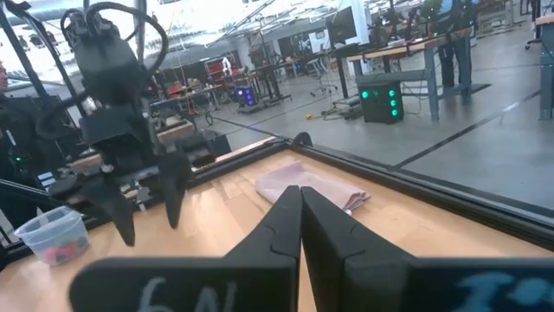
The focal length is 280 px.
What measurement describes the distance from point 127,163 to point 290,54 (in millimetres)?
5083

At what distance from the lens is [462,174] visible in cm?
210.5

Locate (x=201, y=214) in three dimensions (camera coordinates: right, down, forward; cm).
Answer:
(-15.5, 12.4, 58.0)

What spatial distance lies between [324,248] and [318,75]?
5.34 metres

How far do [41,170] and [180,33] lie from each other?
3.60 meters

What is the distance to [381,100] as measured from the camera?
3.58 metres

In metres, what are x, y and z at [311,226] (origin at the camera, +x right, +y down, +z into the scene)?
(0.011, 0.022, 0.084)

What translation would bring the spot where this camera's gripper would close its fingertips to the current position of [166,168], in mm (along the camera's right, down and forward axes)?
(-144, -1, 233)

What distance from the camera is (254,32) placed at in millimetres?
4924

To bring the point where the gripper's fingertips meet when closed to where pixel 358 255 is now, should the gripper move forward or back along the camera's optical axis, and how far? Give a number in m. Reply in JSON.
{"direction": "back", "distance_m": 0.051}

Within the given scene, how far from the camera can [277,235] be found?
67 millimetres

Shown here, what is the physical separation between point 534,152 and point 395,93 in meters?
1.61

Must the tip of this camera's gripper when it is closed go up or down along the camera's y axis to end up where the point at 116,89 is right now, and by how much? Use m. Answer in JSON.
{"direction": "up", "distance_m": 0.091}

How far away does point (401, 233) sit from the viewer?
1.193 ft

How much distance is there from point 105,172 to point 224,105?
16.297 feet

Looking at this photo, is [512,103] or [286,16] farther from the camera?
[286,16]

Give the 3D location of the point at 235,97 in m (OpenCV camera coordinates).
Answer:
(-0.754, -1.050, 5.175)

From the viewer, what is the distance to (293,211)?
8.0 centimetres

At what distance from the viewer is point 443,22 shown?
342.1 cm

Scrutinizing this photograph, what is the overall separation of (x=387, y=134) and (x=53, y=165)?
3146 mm

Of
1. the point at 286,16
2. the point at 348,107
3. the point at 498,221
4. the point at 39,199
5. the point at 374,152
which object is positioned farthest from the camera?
the point at 286,16

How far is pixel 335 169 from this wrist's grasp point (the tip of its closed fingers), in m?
0.51

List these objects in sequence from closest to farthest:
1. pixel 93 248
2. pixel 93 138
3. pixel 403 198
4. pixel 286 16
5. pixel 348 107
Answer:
pixel 93 138
pixel 403 198
pixel 93 248
pixel 348 107
pixel 286 16

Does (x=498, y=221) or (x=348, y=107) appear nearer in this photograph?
(x=498, y=221)

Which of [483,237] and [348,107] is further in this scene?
[348,107]

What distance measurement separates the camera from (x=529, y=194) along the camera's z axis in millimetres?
1711

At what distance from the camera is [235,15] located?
15.751 ft
